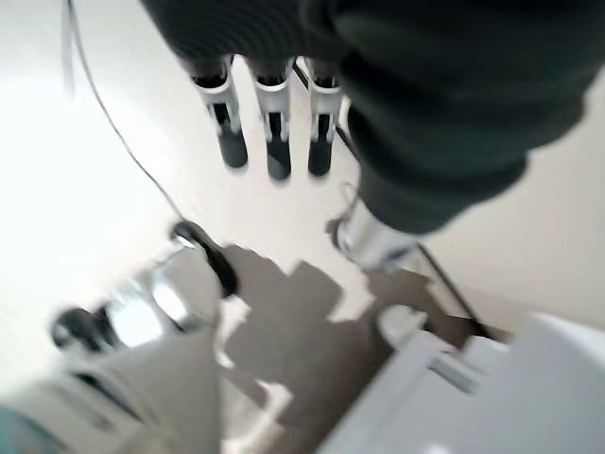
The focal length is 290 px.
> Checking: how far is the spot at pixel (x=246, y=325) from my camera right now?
27 inches
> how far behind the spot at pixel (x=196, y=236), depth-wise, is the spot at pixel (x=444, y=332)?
8 inches
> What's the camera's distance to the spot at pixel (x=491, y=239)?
25 inches
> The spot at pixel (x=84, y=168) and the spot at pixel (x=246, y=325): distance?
18 inches
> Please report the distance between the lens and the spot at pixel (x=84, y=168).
22 inches
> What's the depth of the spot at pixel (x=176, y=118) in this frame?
24 inches
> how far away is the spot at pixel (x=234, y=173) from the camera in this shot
26 inches
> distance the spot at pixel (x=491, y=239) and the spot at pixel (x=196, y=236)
25 inches
